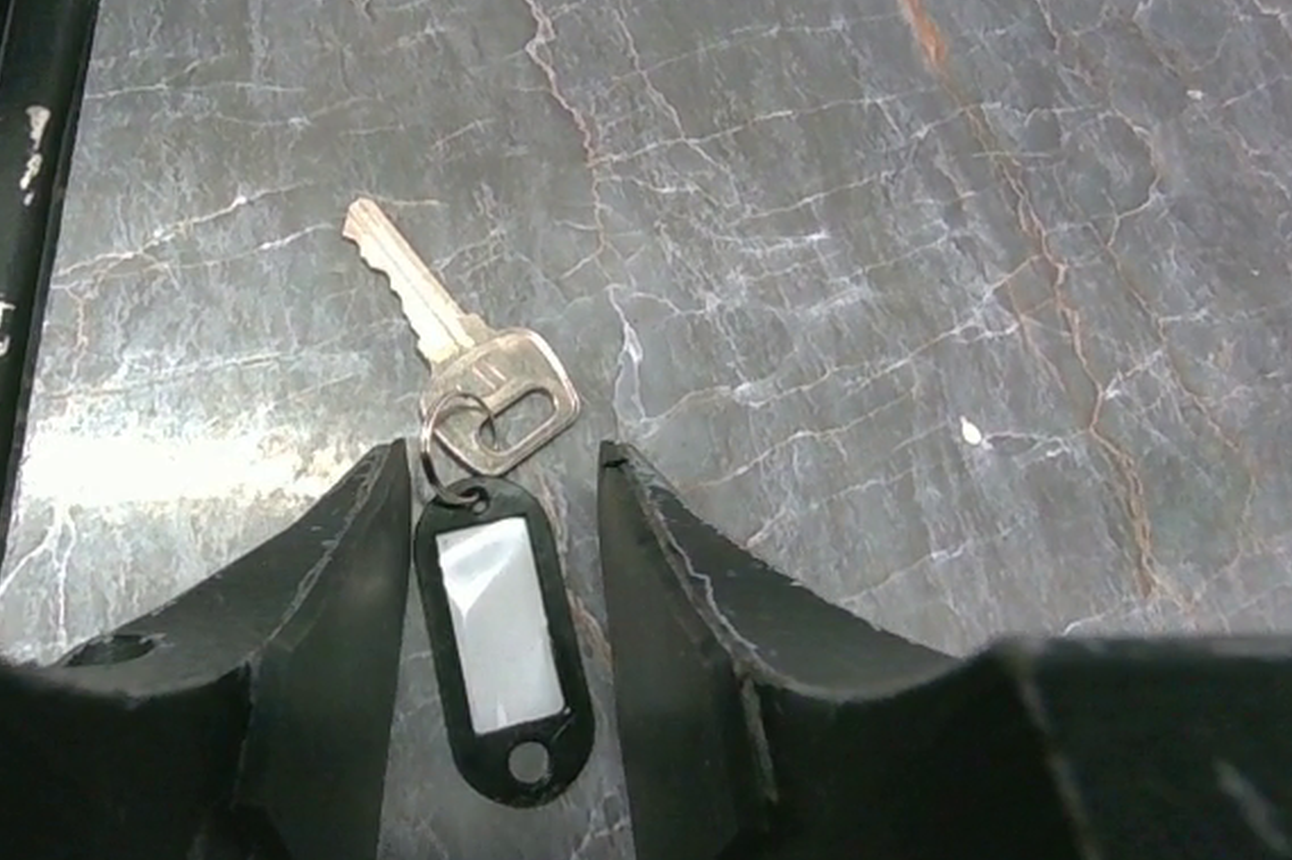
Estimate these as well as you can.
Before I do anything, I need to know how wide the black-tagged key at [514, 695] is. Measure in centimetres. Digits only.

2.1

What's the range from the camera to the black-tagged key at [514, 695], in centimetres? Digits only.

14.7

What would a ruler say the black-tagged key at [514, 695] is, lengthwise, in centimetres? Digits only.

4.9

